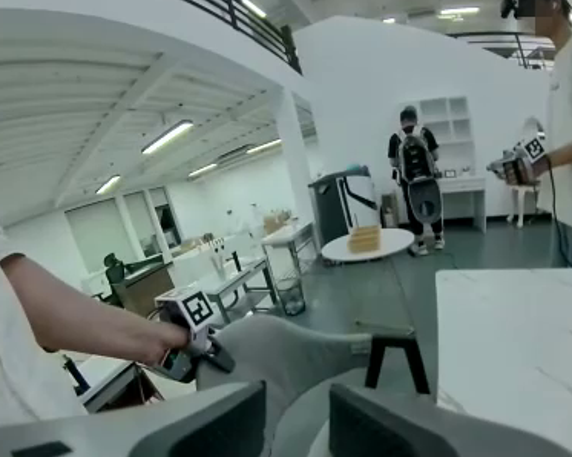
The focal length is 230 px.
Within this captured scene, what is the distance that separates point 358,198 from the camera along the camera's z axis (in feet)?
8.199

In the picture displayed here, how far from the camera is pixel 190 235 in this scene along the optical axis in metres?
5.690

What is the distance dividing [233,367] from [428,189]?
2.442 meters

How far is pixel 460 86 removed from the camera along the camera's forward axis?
102.79 inches

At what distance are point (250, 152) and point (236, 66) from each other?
3.274m

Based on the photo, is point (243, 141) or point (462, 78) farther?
point (243, 141)

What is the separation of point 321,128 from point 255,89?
119.0 cm

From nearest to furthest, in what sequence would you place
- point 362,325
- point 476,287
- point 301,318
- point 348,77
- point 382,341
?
point 476,287, point 382,341, point 362,325, point 301,318, point 348,77

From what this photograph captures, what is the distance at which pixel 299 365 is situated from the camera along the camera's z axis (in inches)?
20.24

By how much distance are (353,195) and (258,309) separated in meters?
1.583

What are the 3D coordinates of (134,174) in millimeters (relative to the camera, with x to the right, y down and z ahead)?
(-3513, -1360, 4967)

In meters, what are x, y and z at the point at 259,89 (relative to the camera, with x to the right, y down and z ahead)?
(-0.420, -2.187, 3.478)

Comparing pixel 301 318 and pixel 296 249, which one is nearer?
pixel 301 318

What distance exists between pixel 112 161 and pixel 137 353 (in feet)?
16.357

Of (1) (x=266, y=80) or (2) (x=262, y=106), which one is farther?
(2) (x=262, y=106)

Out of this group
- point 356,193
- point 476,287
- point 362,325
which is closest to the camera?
point 476,287

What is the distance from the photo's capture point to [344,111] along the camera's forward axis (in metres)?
3.478

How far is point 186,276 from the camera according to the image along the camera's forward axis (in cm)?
405.5

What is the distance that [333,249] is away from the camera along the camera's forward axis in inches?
48.09

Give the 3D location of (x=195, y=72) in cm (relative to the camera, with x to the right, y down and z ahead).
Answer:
(-105.4, -184.3, 246.8)

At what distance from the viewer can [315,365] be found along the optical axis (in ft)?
1.730

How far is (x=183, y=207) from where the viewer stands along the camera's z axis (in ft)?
18.481

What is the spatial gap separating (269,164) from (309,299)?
166.00 inches
